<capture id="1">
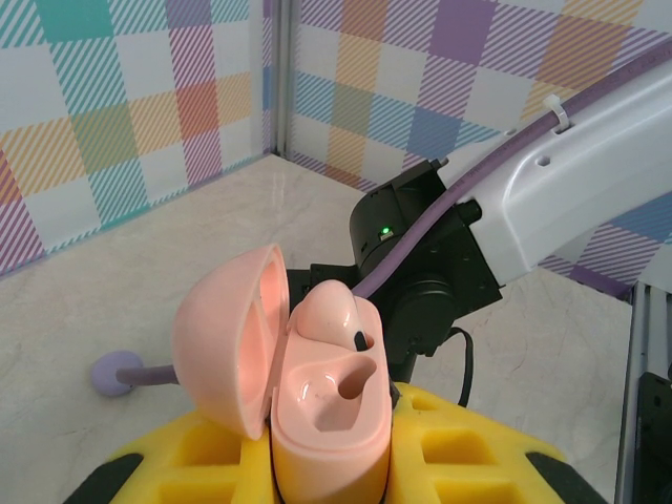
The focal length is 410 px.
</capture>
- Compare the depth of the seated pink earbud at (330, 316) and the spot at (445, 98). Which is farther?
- The spot at (445, 98) is further.
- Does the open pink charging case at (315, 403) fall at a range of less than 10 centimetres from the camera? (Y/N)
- Y
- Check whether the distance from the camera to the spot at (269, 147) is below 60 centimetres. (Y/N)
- N
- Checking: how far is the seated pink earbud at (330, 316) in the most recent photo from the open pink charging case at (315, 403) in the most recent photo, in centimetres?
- approx 1.7 centimetres
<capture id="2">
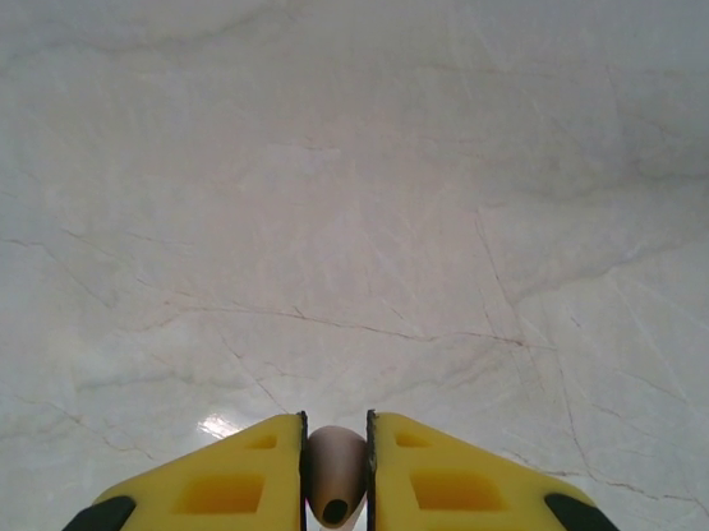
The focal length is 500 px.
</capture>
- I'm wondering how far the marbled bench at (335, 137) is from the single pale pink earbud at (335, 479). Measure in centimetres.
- They're about 17.7 centimetres apart.
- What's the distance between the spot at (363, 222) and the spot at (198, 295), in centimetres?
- roughly 9.3 centimetres
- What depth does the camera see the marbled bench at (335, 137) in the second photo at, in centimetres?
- Around 23.5 centimetres.
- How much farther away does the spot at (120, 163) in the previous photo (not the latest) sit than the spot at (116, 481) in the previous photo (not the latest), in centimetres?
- Depth difference is 57.8 centimetres.
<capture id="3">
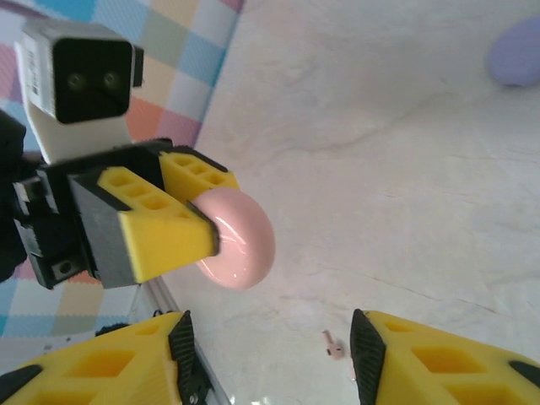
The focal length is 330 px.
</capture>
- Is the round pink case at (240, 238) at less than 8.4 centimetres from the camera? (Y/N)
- N
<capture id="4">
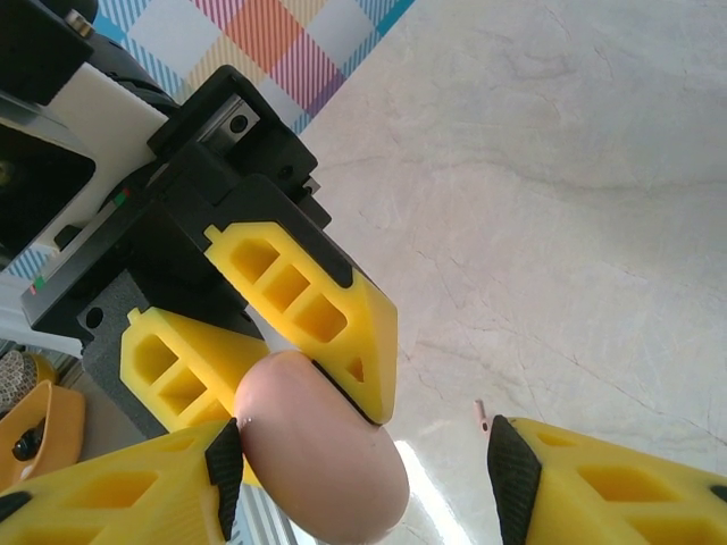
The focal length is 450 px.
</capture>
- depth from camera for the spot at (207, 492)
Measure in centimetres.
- About 7.4 centimetres.
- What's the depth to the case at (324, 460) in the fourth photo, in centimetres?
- That's 9.2 centimetres.
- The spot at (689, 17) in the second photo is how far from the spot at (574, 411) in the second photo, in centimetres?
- ~16.1 centimetres
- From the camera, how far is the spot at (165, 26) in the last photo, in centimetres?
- Close to 58.6 centimetres.
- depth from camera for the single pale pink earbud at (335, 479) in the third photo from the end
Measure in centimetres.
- 8.6 centimetres, roughly.
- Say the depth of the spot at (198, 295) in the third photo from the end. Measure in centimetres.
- Roughly 25.3 centimetres from the viewpoint.
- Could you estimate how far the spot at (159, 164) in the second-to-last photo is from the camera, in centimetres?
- Roughly 18.9 centimetres from the viewpoint.
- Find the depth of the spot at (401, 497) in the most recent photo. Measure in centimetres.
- Maybe 10.0 centimetres.
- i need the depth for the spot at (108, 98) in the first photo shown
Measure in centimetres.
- Around 58.0 centimetres.
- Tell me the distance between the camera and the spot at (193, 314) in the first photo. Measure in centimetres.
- Looks like 6.6 centimetres.
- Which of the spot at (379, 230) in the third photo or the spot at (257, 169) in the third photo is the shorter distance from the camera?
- The spot at (379, 230) in the third photo, I think.
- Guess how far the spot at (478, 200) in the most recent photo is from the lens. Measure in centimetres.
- 45.1 centimetres, roughly.
